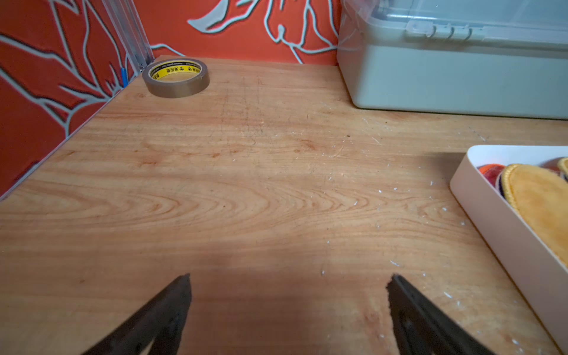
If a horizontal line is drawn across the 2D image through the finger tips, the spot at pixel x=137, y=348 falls below it.
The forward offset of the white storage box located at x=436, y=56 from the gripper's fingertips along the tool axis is 21.3 centimeters.
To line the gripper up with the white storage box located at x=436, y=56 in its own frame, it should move 18.3 centimeters to the right and 9.7 centimeters up.
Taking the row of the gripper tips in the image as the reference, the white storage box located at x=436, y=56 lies above it.
